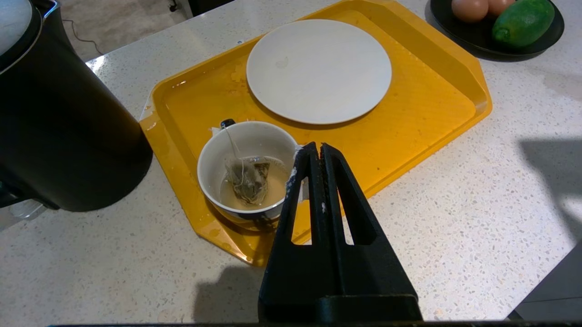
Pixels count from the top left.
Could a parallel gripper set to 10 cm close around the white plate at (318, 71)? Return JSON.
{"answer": false}
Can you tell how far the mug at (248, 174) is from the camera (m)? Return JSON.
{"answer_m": 0.305}
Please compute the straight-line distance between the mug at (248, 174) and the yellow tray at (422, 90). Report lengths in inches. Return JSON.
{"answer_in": 11.2}
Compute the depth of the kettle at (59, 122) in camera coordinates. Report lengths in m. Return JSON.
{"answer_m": 0.248}
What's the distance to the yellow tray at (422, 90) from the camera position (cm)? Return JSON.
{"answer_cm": 42.3}
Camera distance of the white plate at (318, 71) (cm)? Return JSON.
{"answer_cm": 43.1}
